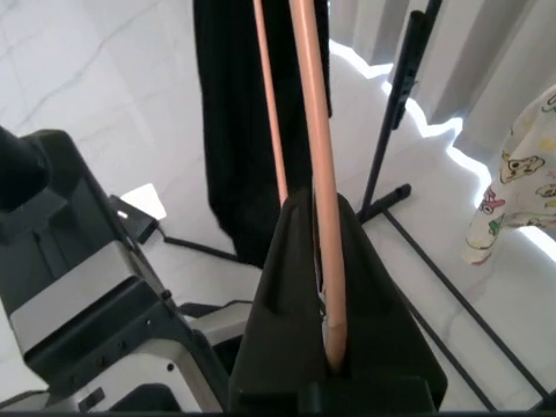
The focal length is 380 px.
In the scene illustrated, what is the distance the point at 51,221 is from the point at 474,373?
3.711 ft

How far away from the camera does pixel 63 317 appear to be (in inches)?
15.29

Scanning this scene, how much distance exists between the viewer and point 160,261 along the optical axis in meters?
1.24

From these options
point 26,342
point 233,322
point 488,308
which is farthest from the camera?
point 488,308

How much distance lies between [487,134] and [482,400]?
0.89 m

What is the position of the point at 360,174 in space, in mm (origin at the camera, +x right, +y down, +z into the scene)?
(306, -127, 1369)

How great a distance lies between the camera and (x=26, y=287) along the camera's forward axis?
1.348ft

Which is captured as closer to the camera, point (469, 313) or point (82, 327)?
point (82, 327)

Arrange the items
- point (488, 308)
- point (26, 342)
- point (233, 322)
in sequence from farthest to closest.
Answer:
point (488, 308), point (233, 322), point (26, 342)

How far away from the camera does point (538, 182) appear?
47.0 cm

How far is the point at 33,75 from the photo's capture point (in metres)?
1.67

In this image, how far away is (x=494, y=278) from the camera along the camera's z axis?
3.810ft

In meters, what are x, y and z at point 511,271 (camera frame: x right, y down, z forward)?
(0.741, 0.200, 1.162)

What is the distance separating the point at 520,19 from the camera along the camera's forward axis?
104.6 centimetres

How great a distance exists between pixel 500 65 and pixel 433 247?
2.042 feet

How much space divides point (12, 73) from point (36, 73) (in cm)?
12.8

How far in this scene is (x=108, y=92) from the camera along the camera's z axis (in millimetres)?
1573

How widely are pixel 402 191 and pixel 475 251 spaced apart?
0.75 meters

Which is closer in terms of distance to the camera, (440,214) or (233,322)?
(233,322)

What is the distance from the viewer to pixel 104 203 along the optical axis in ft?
1.48

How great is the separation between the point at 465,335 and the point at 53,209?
3.687ft

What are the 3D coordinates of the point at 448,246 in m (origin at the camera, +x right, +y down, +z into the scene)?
(0.568, 0.124, 1.224)
